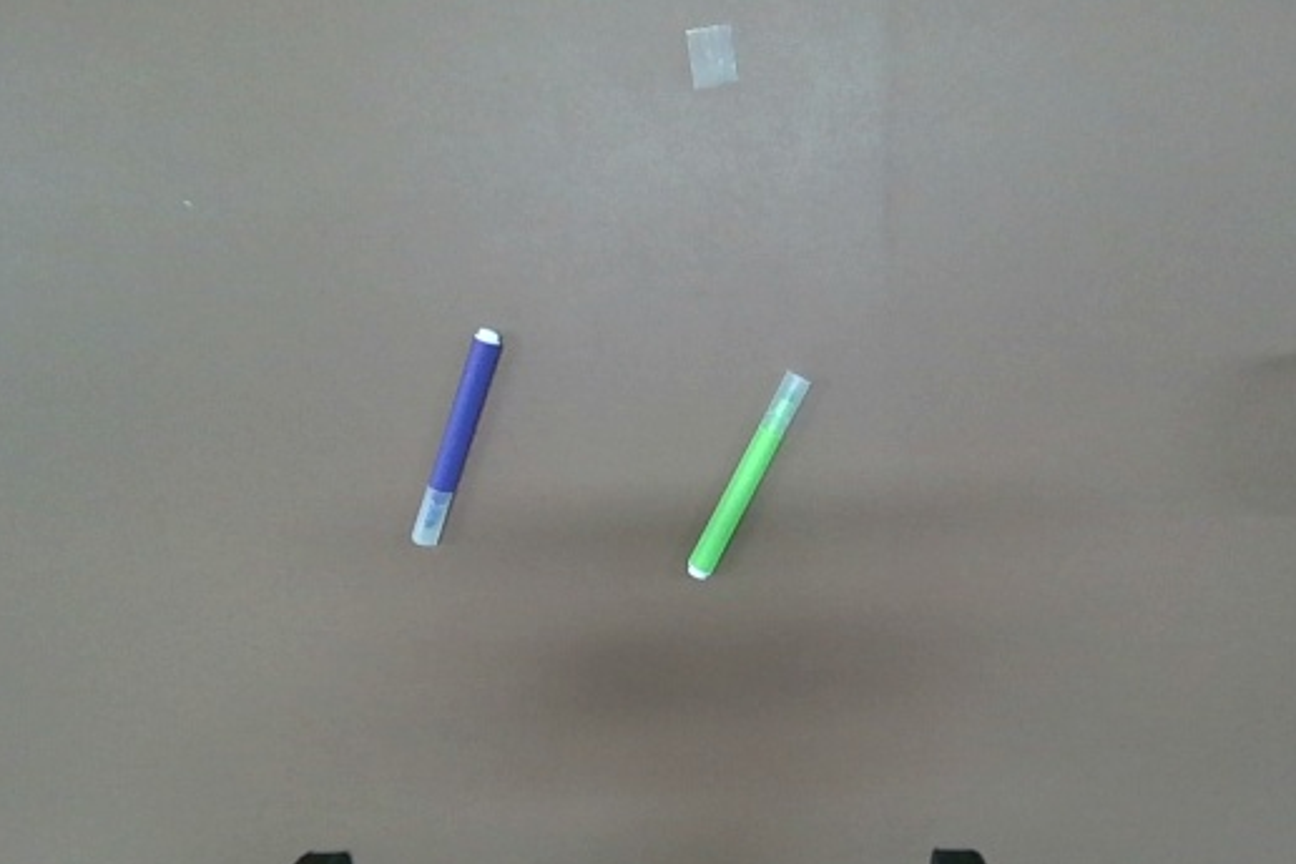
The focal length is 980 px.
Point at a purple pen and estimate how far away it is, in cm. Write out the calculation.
Location: (458, 440)
Edge pixels: (423, 547), (491, 329)
Span in the image = sqrt((491 - 423)^2 + (547 - 329)^2) = 228 px
Real span ≈ 13.6 cm
Depth = focal length * real span / span in the image = 980 * 13.6 / 228 = 58.5 cm
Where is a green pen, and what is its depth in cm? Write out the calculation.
Location: (744, 475)
Edge pixels: (694, 578), (800, 376)
Span in the image = sqrt((800 - 694)^2 + (578 - 376)^2) = 228 px
Real span ≈ 13.3 cm
Depth = focal length * real span / span in the image = 980 * 13.3 / 228 = 57.2 cm
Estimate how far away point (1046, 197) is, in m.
0.53
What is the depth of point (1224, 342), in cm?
54.4
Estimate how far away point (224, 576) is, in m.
0.59
